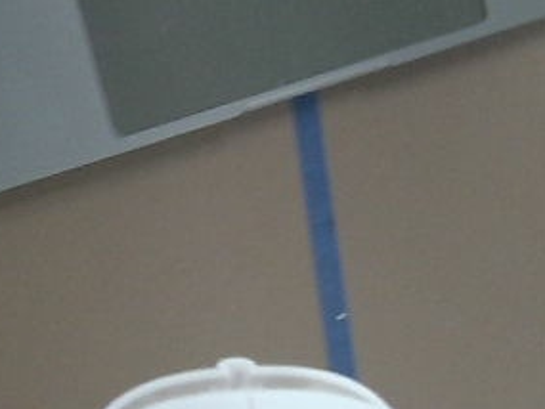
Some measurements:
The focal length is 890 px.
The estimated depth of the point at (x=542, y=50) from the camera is 330 mm.
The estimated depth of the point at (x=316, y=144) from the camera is 288 mm.
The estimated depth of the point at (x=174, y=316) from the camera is 278 mm.
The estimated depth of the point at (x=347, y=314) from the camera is 300 mm.
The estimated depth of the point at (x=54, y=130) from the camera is 256 mm.
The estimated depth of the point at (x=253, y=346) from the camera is 288 mm.
